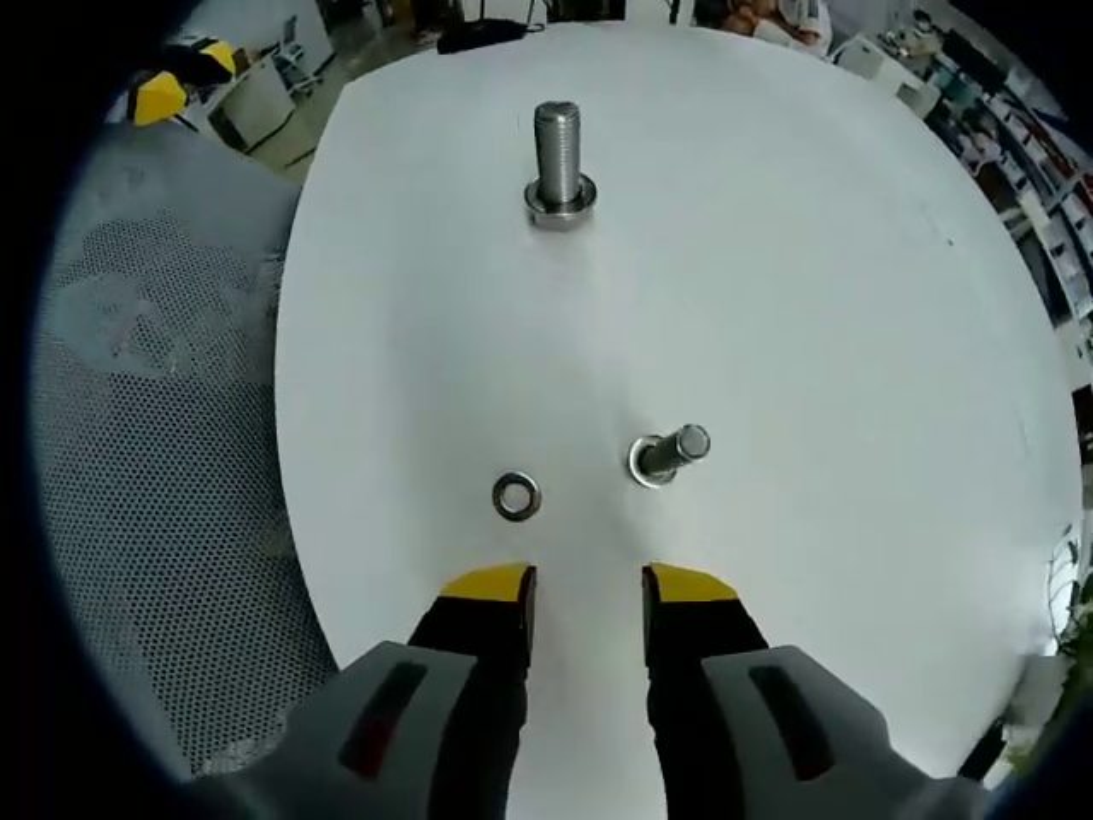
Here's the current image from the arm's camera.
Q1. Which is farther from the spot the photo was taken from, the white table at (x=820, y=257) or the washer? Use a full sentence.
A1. Comparing the washer and the white table, the more distant object is the white table.

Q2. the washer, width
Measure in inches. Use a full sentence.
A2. The span of the washer from edge to edge is 0.8 in.

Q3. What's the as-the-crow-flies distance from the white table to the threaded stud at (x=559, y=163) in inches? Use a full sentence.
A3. From the white table to the threaded stud it is 6.6 in.

